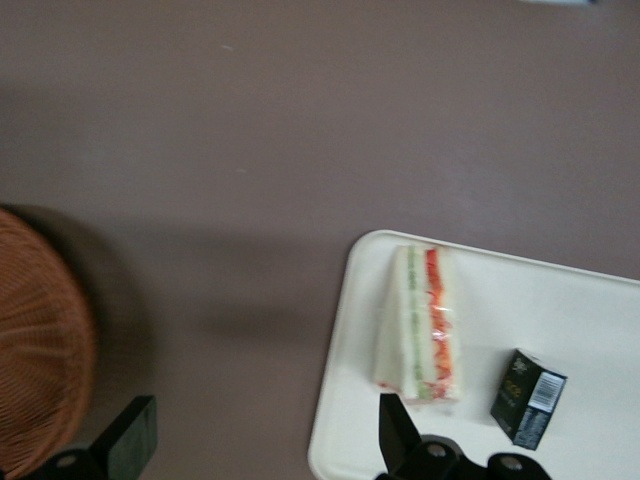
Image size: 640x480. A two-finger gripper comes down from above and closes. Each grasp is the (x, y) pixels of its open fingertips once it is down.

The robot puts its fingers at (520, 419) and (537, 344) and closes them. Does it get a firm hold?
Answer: No

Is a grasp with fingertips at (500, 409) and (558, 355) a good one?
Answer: No

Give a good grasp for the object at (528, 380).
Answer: [[503, 436], [539, 352]]

